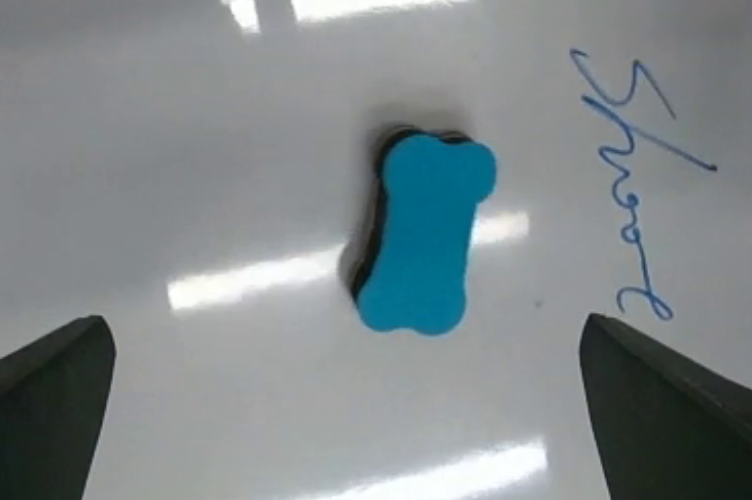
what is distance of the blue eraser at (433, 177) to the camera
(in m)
Depth: 0.272 m.
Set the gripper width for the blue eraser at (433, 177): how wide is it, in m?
I'd estimate 0.035 m.
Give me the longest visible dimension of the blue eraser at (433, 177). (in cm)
Roughly 6.9 cm at its longest.
